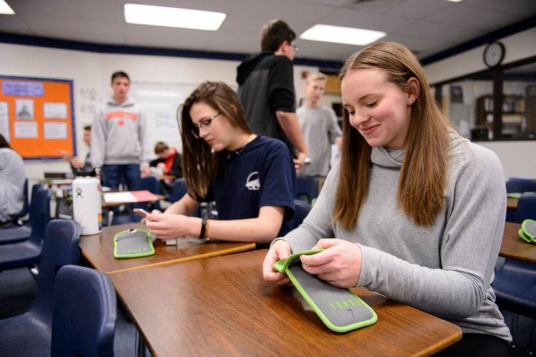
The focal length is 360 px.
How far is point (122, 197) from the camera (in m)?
1.751
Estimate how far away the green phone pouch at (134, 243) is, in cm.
122.8
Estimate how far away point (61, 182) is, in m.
3.521
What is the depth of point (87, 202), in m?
1.459
